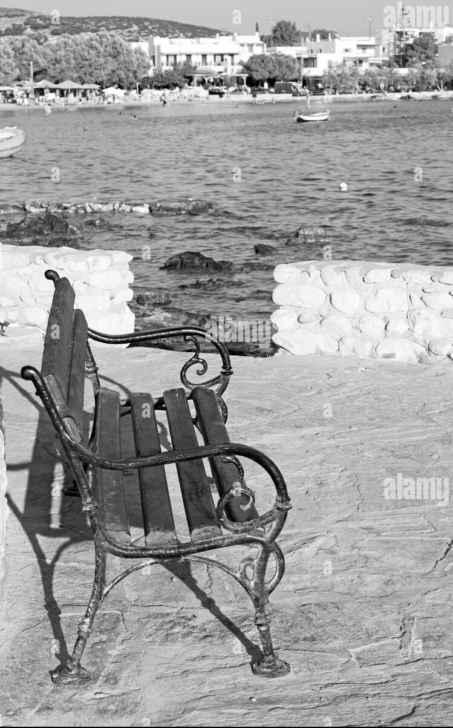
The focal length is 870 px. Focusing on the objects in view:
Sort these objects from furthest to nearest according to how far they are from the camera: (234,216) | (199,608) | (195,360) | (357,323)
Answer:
(234,216), (357,323), (195,360), (199,608)

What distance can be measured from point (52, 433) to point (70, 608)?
201 centimetres

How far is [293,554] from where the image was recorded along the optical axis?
385 centimetres

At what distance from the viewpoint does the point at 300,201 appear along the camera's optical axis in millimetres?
30197

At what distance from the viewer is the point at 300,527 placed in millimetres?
4108

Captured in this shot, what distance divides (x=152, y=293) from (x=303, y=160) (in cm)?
3202

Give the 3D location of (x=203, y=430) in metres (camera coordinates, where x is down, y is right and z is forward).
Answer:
(0.31, -0.11, 4.04)

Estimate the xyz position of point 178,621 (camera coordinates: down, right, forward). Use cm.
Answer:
(99, -19, 336)

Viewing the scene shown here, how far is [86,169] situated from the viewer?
42.2 metres

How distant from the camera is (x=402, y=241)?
22.3 meters

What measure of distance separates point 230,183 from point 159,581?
32.6 metres

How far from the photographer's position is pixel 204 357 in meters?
7.25

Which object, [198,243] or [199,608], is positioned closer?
[199,608]

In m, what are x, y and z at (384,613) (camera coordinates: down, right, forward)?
(0.98, 0.62, 3.40)

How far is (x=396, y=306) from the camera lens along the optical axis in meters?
6.74

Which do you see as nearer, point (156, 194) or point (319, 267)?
point (319, 267)

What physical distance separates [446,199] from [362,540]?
27615 millimetres

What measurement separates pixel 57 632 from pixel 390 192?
30.2m

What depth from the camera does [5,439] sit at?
524cm

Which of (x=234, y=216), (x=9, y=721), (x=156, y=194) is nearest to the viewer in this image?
(x=9, y=721)

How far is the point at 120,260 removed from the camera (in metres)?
7.74

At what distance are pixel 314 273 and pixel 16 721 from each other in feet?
15.5

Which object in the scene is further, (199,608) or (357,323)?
(357,323)
